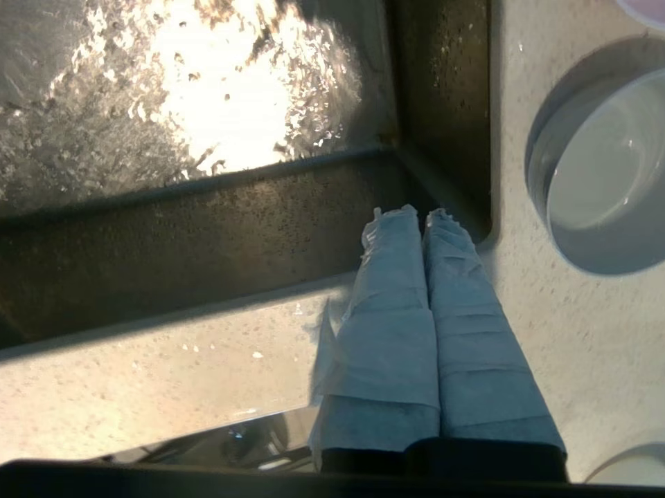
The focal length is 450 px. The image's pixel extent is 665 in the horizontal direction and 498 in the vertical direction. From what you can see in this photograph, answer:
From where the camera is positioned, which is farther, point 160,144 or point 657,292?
point 160,144

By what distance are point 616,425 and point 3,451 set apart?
0.49m

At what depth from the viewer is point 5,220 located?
1.554ft

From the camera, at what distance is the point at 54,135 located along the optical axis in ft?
1.46

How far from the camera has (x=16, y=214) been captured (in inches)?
18.57

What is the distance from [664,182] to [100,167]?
48.0cm

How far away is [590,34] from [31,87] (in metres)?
0.46

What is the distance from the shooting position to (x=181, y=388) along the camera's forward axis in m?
0.32

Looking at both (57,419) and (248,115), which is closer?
(57,419)

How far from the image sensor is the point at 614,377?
36.0cm

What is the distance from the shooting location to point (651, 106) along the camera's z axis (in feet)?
0.80

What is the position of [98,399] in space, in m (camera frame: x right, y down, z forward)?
(-0.154, 0.100, 0.309)

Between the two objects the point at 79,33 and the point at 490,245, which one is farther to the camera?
the point at 79,33

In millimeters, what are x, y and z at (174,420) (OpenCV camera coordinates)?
(-110, 121, 325)

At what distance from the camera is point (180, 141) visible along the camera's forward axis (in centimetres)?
45.4

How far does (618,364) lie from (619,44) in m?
0.26

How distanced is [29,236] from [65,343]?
201mm

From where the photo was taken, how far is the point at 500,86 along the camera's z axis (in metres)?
0.24

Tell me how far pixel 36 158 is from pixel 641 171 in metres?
0.52

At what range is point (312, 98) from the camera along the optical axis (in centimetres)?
44.5

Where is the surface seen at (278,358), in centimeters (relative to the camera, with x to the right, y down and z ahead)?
(-3.7, 7.7, 31.8)
